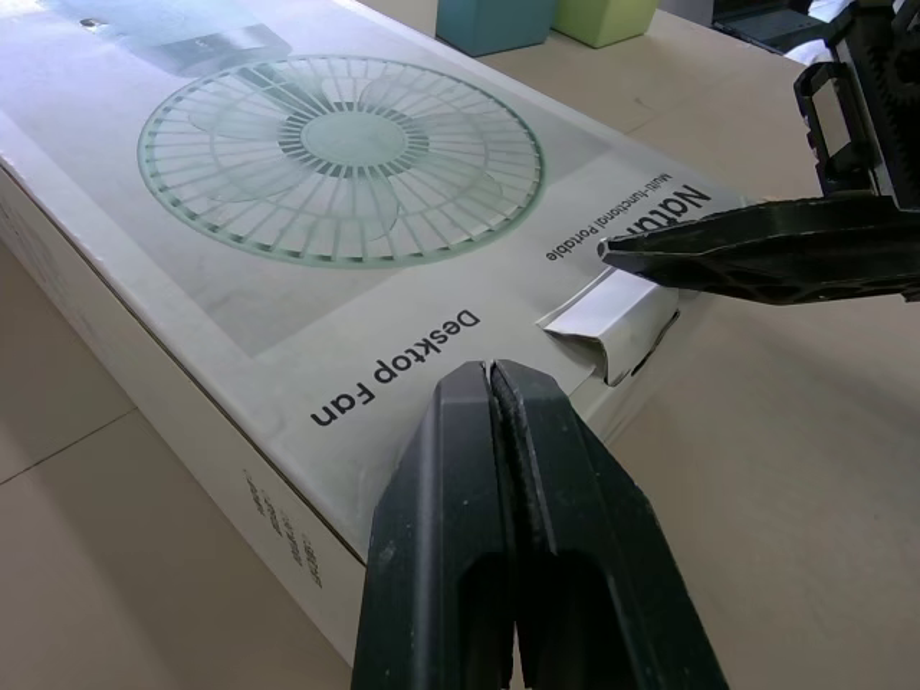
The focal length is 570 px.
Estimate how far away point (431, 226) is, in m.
0.144
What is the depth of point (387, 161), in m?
0.159
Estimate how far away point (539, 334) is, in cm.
12.6
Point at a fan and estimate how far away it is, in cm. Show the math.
Position in the image: (314, 161)
Opposite edges: (138, 149), (540, 173)
Span in the image = √((540 − 138)² + (173 − 149)²) = 403 px
True span ≈ 11.1 cm
Distance = focal length × true span ÷ span in the image = 570 × 11.1 ÷ 403 = 15.7 cm
